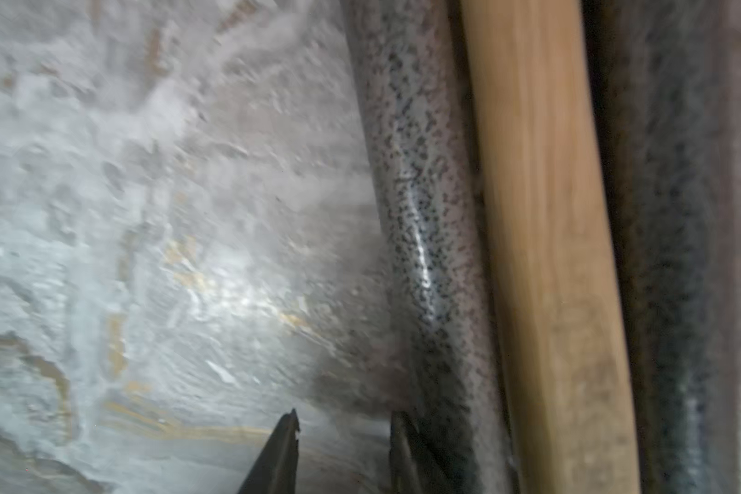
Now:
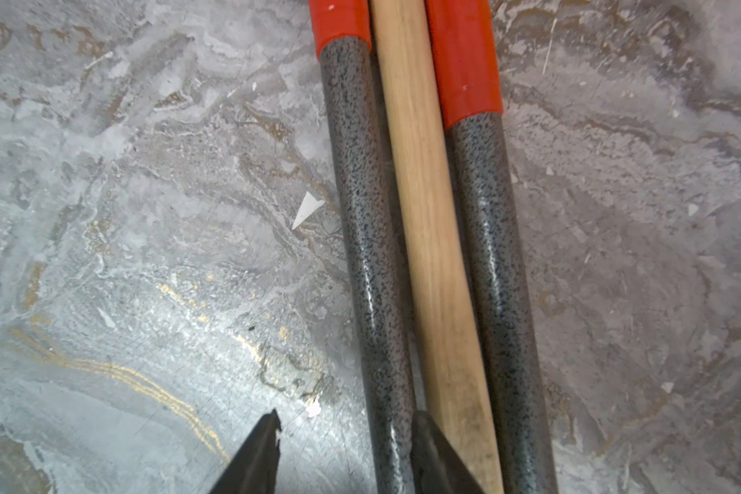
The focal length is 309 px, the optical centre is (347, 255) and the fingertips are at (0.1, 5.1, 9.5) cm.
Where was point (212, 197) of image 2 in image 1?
[338, 168]
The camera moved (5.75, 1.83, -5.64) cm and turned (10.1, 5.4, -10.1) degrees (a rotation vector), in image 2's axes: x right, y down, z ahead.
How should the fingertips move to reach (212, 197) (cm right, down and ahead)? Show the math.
In image 1: (338, 168)
Lens distortion: small
With the camera's turn undone = (338, 168) rotated by (-10.1, -5.4, 10.1) degrees = (320, 221)
Shift in x = 320 - 212 = 108 px
Pixels from centre = 320 - 347 = -27 px
Depth = (focal length * move right - pixels from centre * move ahead) / shift = (309 * 5.75 - (-27) * (-5.64)) / 108 = (1776.75 - 152.28) / 108 = 1624.47 / 108 = 15.0 cm
Right of the camera = (x - centre x) * depth / focal length = (212 - 347) * 15.0 / 309 = -6.6 cm
Down from the camera = (y - centre y) * depth / focal length = (197 - 255) * 15.0 / 309 = -2.8 cm
Offset = (right, down, depth) - fingertips = (-6.6, -2.8, 15.0) - (0.1, 5.1, 9.5) = (-6.7, -7.9, 5.5) cm
Between the fingers? no
